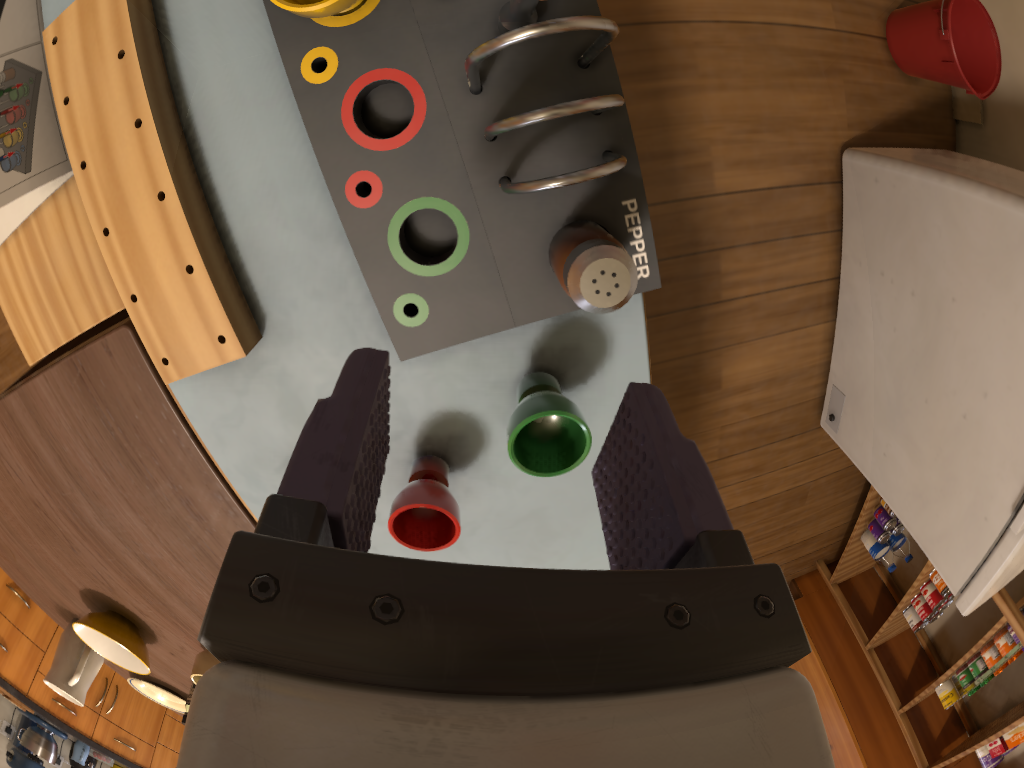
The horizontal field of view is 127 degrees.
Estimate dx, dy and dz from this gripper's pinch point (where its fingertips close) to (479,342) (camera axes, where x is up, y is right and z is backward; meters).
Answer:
(0.035, -0.017, -0.145)

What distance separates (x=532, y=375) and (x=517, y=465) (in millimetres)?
61

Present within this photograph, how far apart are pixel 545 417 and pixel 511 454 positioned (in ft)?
0.125

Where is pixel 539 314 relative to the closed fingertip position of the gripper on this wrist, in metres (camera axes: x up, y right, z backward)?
(0.047, 0.018, -0.113)

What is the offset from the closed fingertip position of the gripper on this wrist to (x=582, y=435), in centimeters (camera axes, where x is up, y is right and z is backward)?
(-1.9, 4.2, -12.5)

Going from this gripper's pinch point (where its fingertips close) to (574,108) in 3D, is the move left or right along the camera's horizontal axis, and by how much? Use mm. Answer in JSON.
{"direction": "right", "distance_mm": 24}

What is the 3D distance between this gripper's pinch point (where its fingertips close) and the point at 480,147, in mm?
138

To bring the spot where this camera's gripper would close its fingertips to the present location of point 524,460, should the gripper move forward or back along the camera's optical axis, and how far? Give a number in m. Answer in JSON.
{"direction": "forward", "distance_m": 0.128}

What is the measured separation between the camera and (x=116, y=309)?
250mm

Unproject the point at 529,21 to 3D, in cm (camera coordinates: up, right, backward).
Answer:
(14.9, 0.7, -14.9)

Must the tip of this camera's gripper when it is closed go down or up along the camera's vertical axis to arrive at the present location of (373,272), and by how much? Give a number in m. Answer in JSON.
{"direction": "up", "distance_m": 0.067}

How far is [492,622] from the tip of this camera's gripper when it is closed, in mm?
77

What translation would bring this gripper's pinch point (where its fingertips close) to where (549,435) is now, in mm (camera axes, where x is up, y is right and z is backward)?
(-21, 25, -145)

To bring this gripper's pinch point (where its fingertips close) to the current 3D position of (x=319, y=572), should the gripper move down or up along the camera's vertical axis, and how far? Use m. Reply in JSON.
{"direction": "down", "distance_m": 0.017}

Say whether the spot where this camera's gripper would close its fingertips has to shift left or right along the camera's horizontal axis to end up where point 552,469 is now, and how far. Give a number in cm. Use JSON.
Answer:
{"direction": "right", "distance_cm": 2.6}

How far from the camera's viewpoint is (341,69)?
17.0 cm

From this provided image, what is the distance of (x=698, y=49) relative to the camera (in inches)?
30.42

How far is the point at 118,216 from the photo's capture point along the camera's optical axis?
18.6 centimetres

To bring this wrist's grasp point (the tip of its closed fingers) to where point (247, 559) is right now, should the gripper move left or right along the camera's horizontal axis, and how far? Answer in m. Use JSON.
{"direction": "left", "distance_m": 0.036}

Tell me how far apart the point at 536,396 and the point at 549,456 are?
0.135 feet
